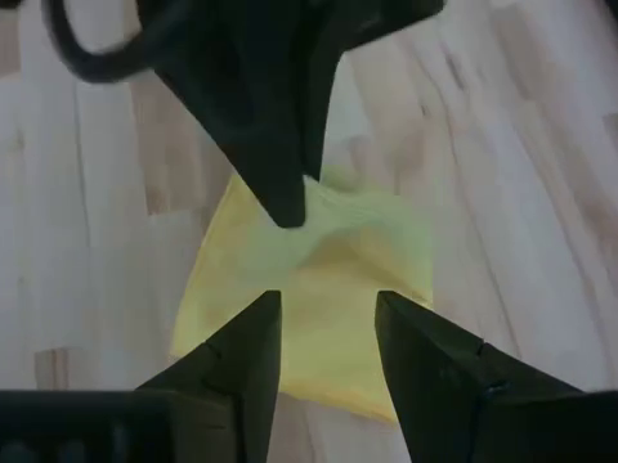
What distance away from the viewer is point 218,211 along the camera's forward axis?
11.48 inches

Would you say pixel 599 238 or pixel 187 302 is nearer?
pixel 187 302

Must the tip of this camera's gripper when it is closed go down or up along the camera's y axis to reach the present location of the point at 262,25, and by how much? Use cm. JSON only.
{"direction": "up", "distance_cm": 7.8}

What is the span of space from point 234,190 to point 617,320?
0.903 feet

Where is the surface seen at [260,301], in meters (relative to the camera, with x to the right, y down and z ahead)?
(-0.011, 0.016, 0.096)

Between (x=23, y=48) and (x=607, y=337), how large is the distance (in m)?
0.49

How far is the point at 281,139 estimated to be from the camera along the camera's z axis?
13.5cm

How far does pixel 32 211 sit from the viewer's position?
294mm

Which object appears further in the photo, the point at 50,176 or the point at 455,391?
the point at 50,176

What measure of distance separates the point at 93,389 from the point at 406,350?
0.25 metres

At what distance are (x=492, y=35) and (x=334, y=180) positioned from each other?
18.8cm

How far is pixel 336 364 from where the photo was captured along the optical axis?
0.27 meters

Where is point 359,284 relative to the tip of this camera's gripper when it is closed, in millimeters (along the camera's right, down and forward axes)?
(28, 16, 172)

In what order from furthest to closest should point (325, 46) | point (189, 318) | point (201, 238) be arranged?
point (201, 238) > point (189, 318) > point (325, 46)

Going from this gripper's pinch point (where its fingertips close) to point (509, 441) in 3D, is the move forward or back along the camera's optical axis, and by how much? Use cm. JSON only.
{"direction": "back", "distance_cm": 5.6}

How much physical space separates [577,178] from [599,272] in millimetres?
71

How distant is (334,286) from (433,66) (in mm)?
199

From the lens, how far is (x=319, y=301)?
277mm

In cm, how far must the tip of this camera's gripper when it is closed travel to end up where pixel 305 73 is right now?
7.9

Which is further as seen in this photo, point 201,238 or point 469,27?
point 469,27

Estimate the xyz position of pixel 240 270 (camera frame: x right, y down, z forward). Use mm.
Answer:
(-47, 27, 280)

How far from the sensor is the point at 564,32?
1.165 feet

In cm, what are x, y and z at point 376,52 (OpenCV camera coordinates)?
(5.5, -14.6, 34.4)

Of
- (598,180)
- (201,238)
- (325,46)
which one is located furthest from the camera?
(598,180)

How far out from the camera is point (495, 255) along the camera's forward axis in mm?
299

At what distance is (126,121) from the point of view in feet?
1.04

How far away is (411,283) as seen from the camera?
285 millimetres
